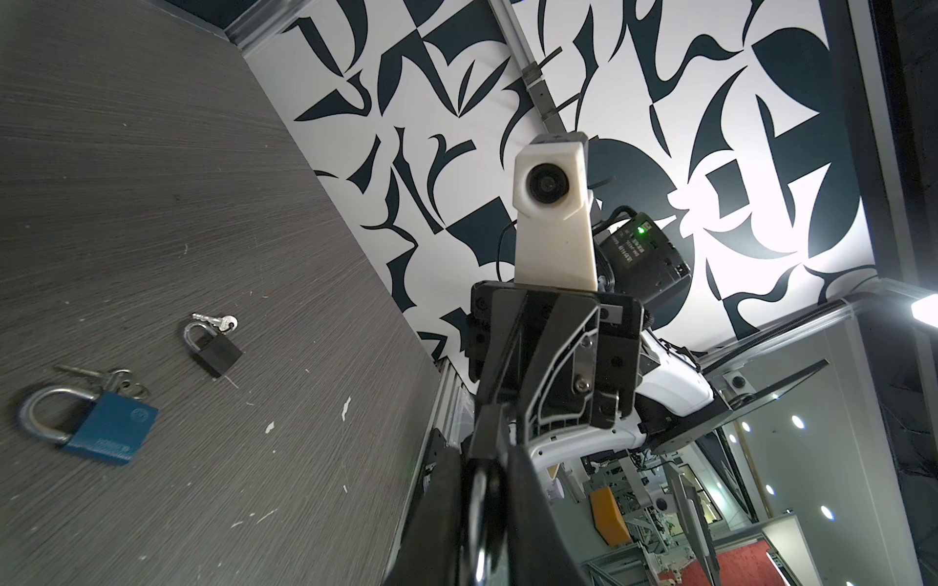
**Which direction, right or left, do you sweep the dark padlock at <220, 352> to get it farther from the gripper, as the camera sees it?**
left

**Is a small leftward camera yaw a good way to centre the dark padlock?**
yes

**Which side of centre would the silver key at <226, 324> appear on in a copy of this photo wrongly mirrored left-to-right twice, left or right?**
left

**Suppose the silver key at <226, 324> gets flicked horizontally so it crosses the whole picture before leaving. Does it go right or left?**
right

